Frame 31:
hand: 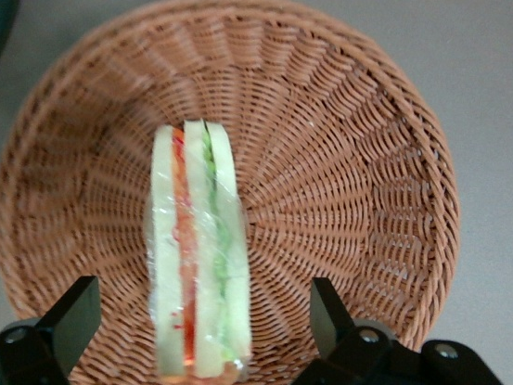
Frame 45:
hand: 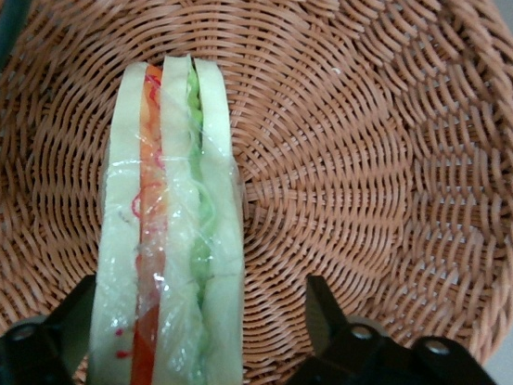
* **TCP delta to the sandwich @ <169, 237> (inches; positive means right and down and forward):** (-0.4, -1.4, -1.4)
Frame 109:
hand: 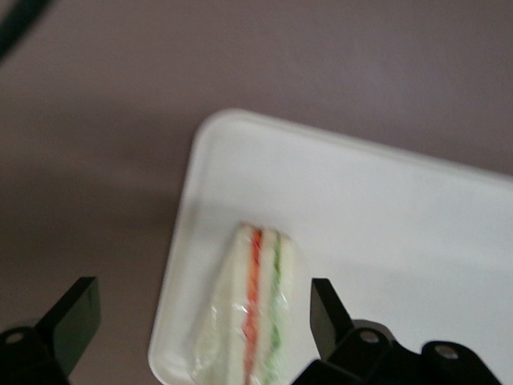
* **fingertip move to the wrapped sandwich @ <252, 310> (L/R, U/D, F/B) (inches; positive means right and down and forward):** (1.1, 3.8, 5.4)
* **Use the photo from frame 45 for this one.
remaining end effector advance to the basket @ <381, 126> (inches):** 1.7
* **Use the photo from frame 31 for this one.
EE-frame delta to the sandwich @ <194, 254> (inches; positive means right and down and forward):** (-0.3, -0.1, 0.9)
